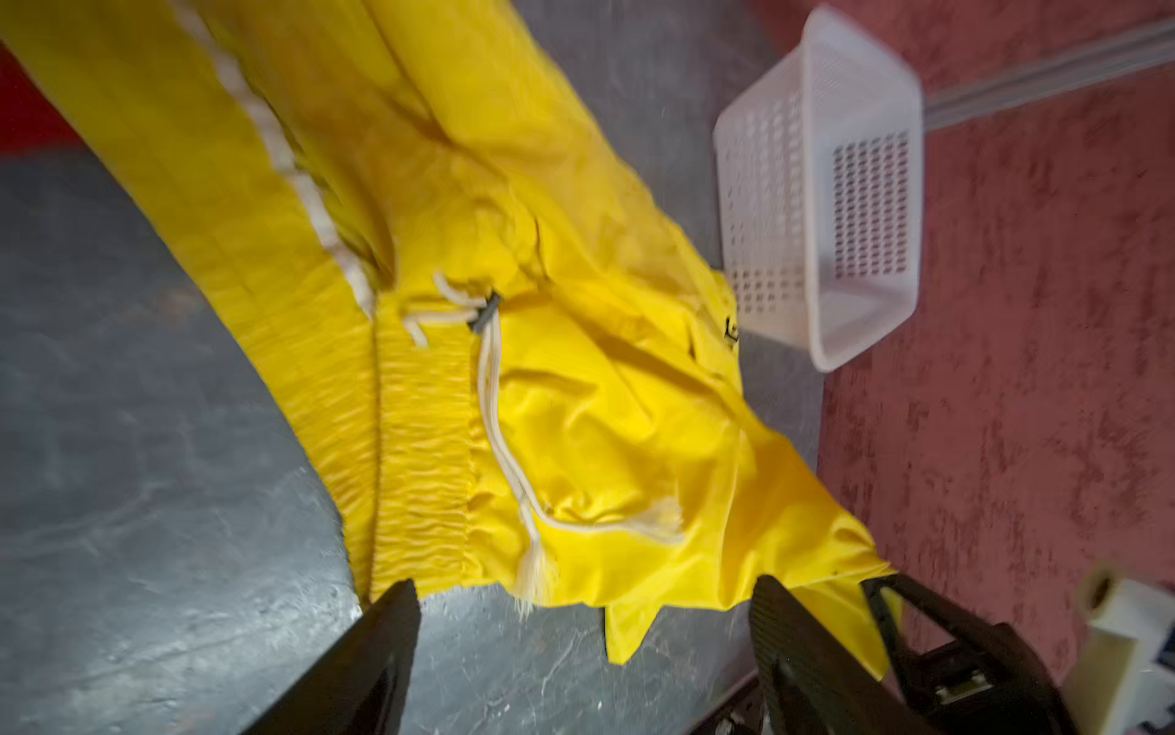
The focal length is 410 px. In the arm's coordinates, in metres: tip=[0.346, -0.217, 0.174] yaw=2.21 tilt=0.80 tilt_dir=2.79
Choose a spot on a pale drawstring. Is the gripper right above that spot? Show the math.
Pale drawstring: pixel (658, 524)
Where the gripper would land: (381, 459)
Offset right in the picture ≈ 0.138 m
Offset up in the picture ≈ -0.049 m
Picture right, in the arm's axes = (cos(yaw), sin(yaw)) = (cos(2.21), sin(2.21)) = (-0.597, 0.803)
Picture up, in the arm's axes = (-sin(yaw), cos(yaw)) = (-0.803, -0.597)
Move = offset right * picture right + offset up * picture up = 0.138 * (-0.597, 0.803) + (-0.049) * (-0.803, -0.597) = (-0.043, 0.140) m
Target = tip + move = (0.346, -0.217) + (-0.043, 0.140) = (0.303, -0.077) m
Distance to move = sqrt((-0.043)^2 + 0.140^2) = 0.146 m
Lined up (within 0.02 m)? 0.146 >= 0.02, so no
